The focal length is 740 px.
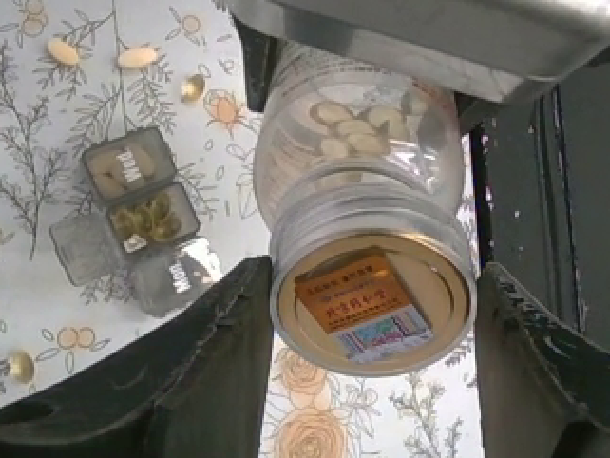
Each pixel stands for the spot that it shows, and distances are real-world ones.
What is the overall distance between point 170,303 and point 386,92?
226mm

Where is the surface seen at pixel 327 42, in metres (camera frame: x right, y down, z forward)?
(0.003, -0.021, 0.083)

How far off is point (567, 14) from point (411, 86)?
0.312 feet

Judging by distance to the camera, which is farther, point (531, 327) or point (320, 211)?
point (320, 211)

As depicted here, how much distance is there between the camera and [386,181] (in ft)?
0.47

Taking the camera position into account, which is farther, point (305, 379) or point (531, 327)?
point (305, 379)

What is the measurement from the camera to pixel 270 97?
18.2cm

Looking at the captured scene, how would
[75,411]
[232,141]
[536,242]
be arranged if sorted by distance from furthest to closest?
[536,242] > [232,141] > [75,411]

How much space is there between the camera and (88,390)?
0.09 m

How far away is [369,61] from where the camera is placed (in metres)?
0.09

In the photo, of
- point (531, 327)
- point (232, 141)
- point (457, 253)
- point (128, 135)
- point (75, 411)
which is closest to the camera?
point (75, 411)

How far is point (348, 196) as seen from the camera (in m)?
0.14

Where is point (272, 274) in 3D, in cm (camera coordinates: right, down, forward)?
(-0.6, 0.8, 14.2)

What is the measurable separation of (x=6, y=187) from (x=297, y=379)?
0.565 feet

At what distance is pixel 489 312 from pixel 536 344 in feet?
0.09

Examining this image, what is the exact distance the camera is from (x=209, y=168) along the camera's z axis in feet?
1.29

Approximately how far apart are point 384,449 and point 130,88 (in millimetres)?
236

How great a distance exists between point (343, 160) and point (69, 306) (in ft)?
0.82

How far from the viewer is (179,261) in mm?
361

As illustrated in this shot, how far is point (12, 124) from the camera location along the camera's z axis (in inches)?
14.24

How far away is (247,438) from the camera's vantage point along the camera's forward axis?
0.406 ft

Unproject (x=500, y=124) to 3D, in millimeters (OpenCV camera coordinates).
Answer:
(123, -66, 456)

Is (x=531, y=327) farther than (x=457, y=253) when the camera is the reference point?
No
